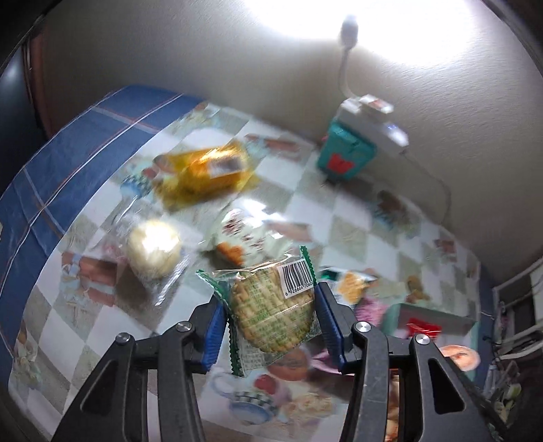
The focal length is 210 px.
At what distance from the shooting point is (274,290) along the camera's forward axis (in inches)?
4.34

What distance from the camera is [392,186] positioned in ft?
1.268

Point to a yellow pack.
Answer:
(203,169)

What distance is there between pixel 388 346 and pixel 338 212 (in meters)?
0.263

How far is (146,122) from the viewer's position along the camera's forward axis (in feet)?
1.023

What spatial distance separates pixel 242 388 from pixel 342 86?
0.413 metres

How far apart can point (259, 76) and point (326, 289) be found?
376 millimetres

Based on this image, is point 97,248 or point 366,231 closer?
point 97,248

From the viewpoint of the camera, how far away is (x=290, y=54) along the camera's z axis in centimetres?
27.2

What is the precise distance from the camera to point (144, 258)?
0.163 metres

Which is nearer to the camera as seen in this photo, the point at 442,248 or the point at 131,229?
the point at 131,229

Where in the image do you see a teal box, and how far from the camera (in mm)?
(345, 155), 306 mm

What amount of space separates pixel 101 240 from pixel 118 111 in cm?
31.3

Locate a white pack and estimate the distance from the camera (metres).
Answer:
(241, 238), 0.222 metres

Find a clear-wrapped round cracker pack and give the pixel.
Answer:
(272, 306)

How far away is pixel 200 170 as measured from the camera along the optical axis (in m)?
0.234

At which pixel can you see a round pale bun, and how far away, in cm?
(154, 248), 17.1 cm

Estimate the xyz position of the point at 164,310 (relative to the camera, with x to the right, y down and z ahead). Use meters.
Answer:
(-0.107, 0.088, 0.177)

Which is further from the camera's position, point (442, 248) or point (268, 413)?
point (442, 248)

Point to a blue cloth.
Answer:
(66, 152)

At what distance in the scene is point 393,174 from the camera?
368 millimetres

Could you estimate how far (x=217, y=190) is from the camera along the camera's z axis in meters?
0.269

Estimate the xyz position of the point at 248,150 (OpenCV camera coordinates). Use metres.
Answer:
(-0.038, -0.116, 0.330)
